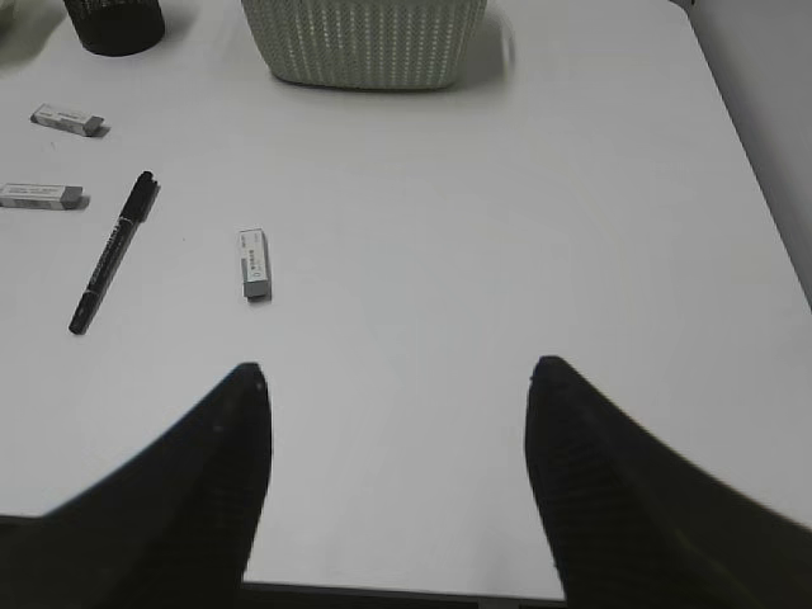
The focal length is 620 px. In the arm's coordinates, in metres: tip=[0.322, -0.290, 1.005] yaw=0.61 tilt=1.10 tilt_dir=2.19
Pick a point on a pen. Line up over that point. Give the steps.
Pen: pixel (112, 253)
Spot straight below the gripper: below the picture
Gap right in the picture ≈ -0.193 m
Gap up in the picture ≈ 0.224 m
Picture right, in the arm's axes = (cos(yaw), sin(yaw)) = (cos(0.61), sin(0.61)) = (0.820, 0.573)
Picture up, in the arm's axes = (-sin(yaw), cos(yaw)) = (-0.573, 0.820)
Move = gap right * picture right + gap up * picture up = -0.193 * (0.820, 0.573) + 0.224 * (-0.573, 0.820) = (-0.287, 0.073) m
Goal = tip + move = (0.322, -0.290) + (-0.287, 0.073) = (0.035, -0.217) m
Distance to move = sqrt((-0.287)^2 + 0.073^2) = 0.296 m
Lined up already (within 0.02 m)? 0.296 >= 0.02, so no
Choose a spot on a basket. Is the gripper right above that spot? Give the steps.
Basket: pixel (369, 38)
Spot straight below the gripper: below the picture
Gap right in the picture ≈ -0.022 m
Gap up in the picture ≈ 0.402 m
Picture right, in the arm's axes = (cos(yaw), sin(yaw)) = (cos(0.61), sin(0.61)) = (0.820, 0.573)
Picture up, in the arm's axes = (-sin(yaw), cos(yaw)) = (-0.573, 0.820)
Move = gap right * picture right + gap up * picture up = -0.022 * (0.820, 0.573) + 0.402 * (-0.573, 0.820) = (-0.248, 0.317) m
Goal = tip + move = (0.322, -0.290) + (-0.248, 0.317) = (0.074, 0.027) m
Distance to move = sqrt((-0.248)^2 + 0.317^2) = 0.402 m
Lined up (within 0.02 m)? 0.402 >= 0.02, so no
